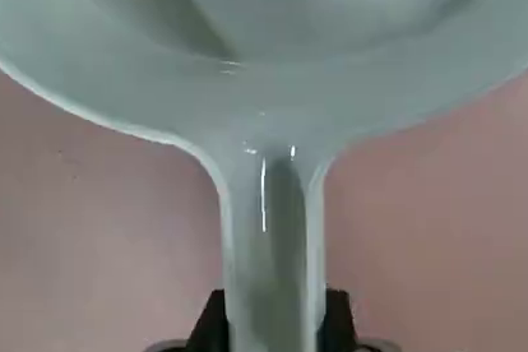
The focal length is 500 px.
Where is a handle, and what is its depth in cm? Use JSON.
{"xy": [271, 186], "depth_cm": 13.6}
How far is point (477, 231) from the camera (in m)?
0.46
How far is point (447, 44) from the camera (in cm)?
16.1
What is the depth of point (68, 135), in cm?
47.8
